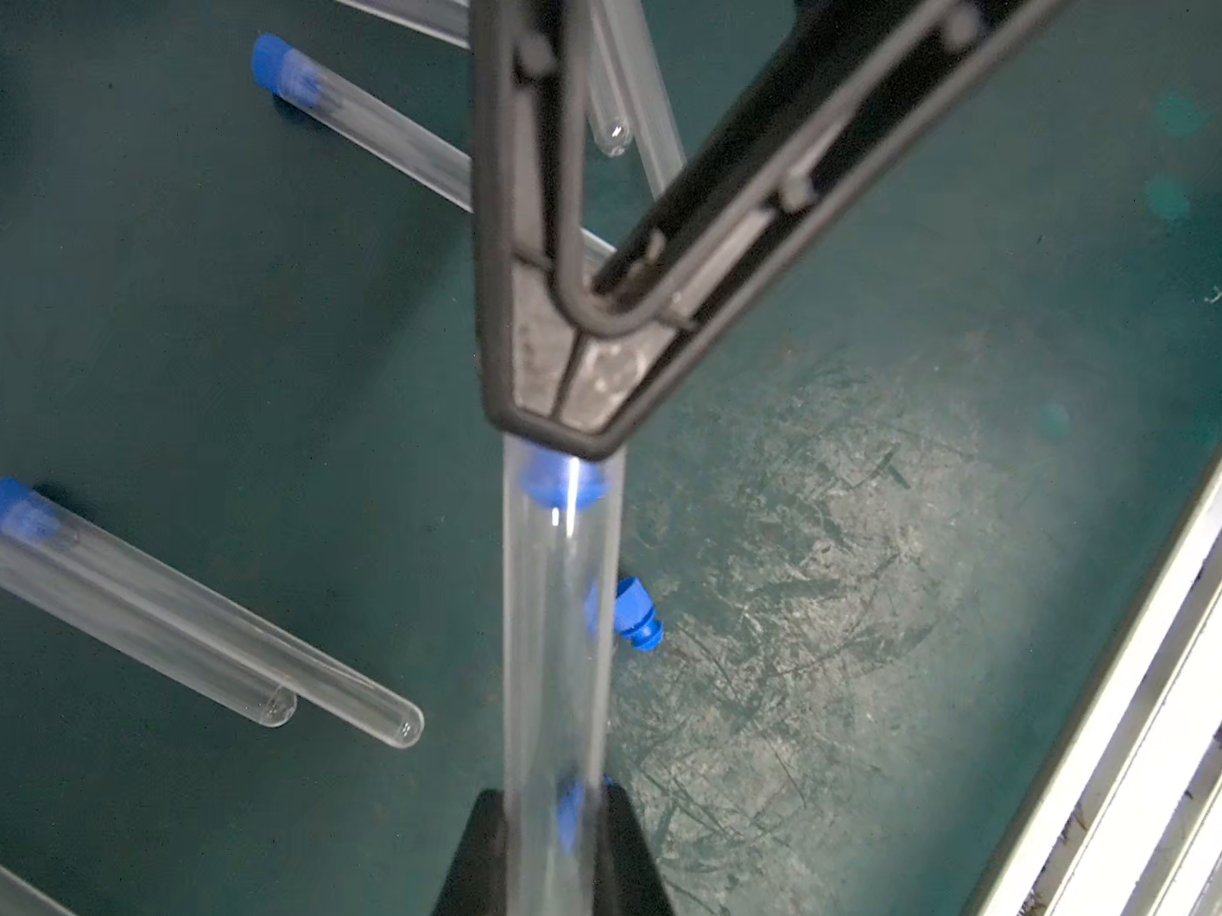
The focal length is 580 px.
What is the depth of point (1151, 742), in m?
0.193
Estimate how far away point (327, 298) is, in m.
0.197
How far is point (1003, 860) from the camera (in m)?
0.193
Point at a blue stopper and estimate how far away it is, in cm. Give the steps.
Position in the image: (640, 628)
Edges: (619, 580), (648, 650)
Apparent size = sqrt((648 - 619)**2 + (650 - 580)**2) = 76 px
Actual size ~ 2.4 cm
Distance from the camera = focal length * actual size / apparent size = 580 * 2.4 / 76 = 18.3 cm
